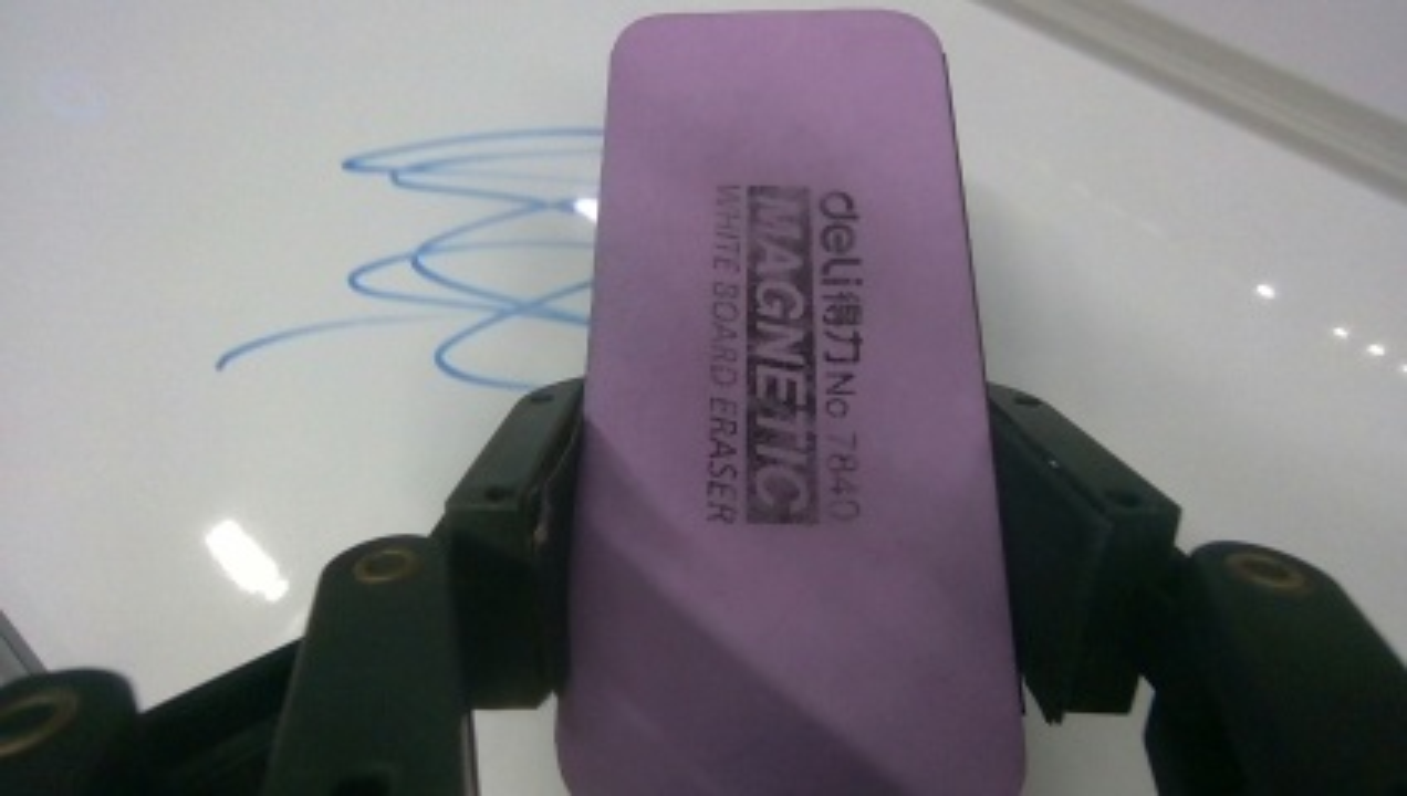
> For the purple eraser to reach the label, which vertical direction in the image does it need to move?
Up.
> depth check: moving the label to the blue scribble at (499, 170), does it go closer to the camera or farther from it?
Farther.
> In terms of the image's left and right, which way does the purple eraser go to reach the blue scribble?
Left.
> Which direction in the image, down or up, should the purple eraser be moved toward the blue scribble?
Up.
> Across the image, toward the label, which way does the blue scribble need to go? Left or right?
Right.
> Is the label narrow enough to grasp if the fingers open to 2 inches? Return a boolean.
True
> Toward the purple eraser: does the blue scribble go closer to the camera or farther from the camera?
Closer.
